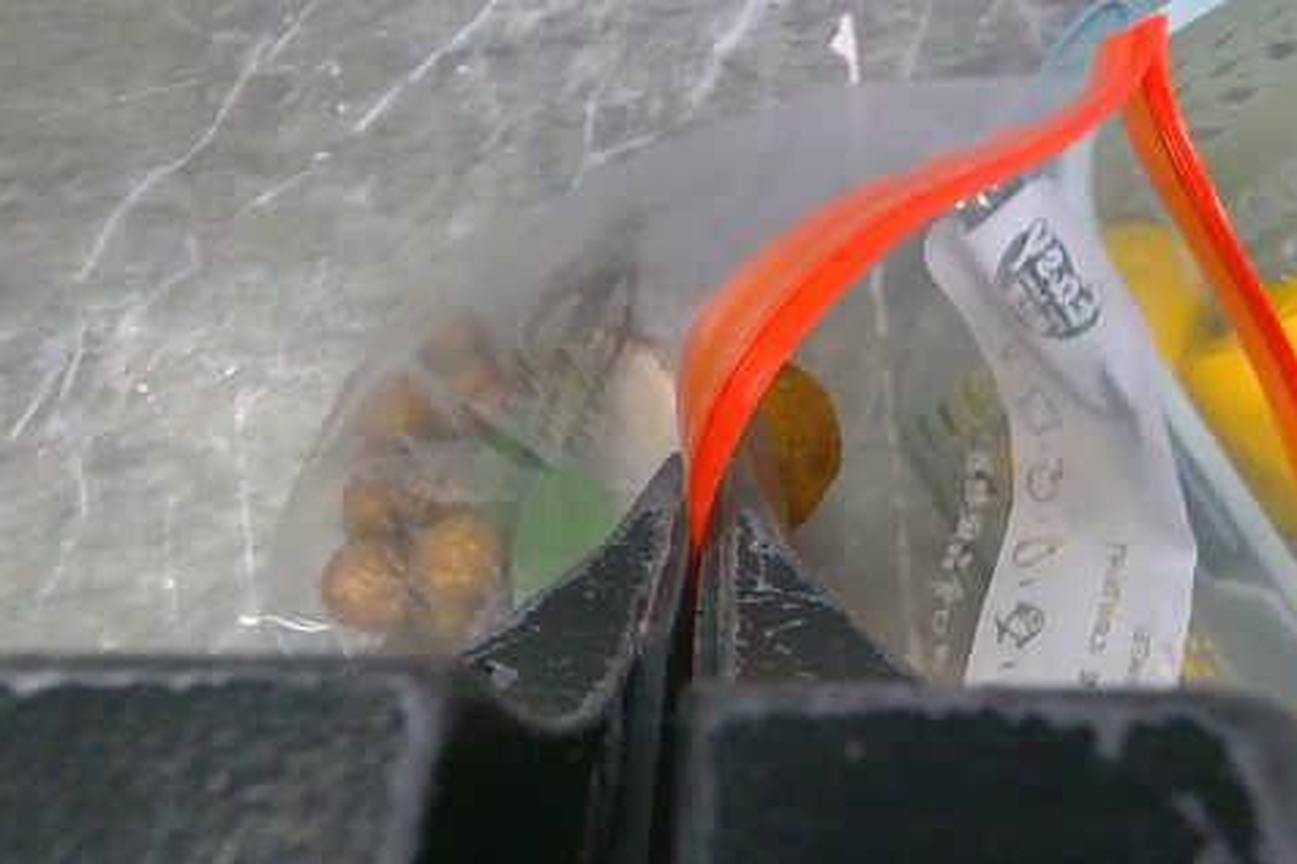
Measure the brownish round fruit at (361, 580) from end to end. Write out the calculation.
Physical span ≈ 2.7 cm
Opposite edges: (351, 547), (377, 630)
Span in the image = sqrt((377 - 351)^2 + (630 - 547)^2) = 87 px
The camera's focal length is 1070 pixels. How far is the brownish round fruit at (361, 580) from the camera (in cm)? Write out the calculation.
Distance = focal length * physical span / span in the image = 1070 * 2.7 / 87 = 33.2 cm
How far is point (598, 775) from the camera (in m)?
0.054
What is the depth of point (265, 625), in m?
0.328
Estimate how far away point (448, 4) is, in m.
0.409
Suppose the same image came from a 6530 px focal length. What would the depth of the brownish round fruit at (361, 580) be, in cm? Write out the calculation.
Distance = focal length * physical span / span in the image = 6530 * 2.7 / 87 = 202.7 cm
